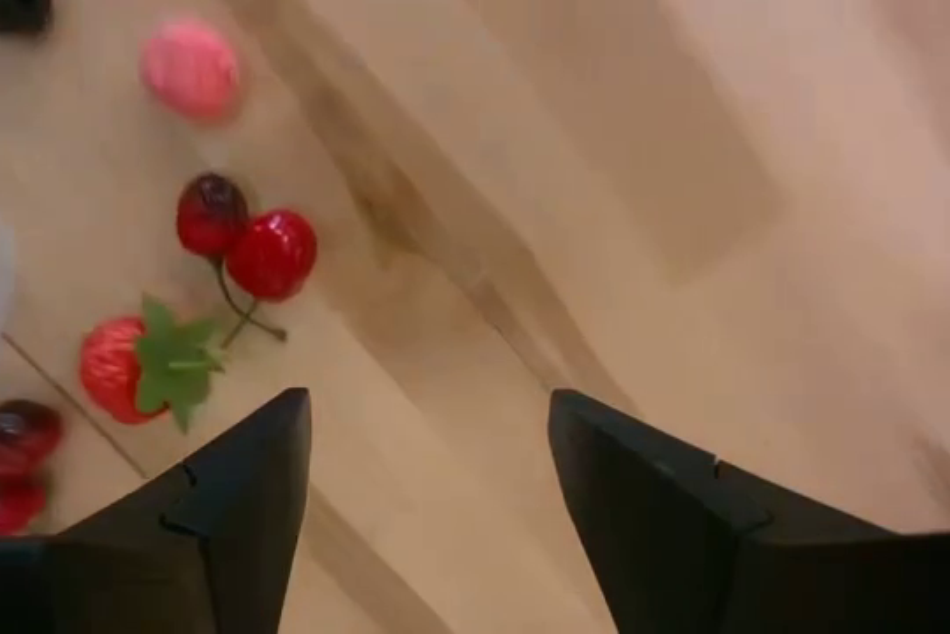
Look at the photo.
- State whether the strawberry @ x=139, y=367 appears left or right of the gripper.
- Left.
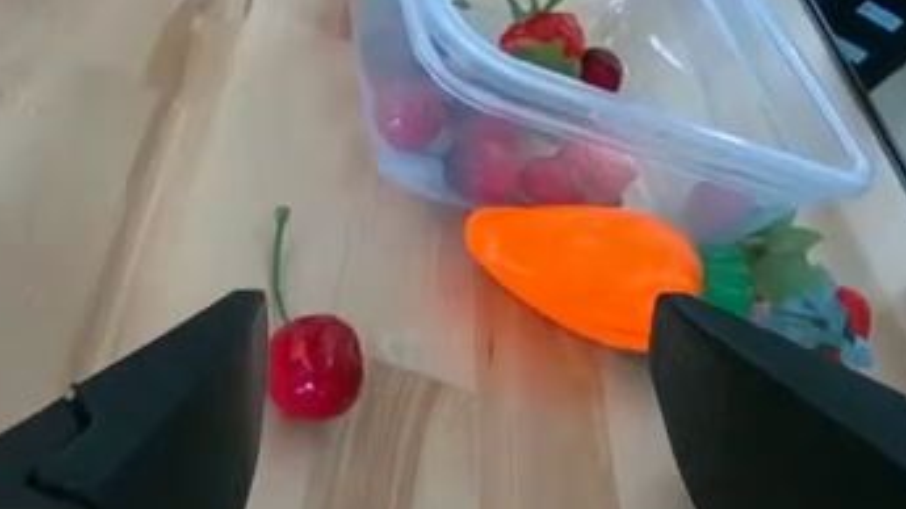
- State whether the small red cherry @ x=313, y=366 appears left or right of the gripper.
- Left.
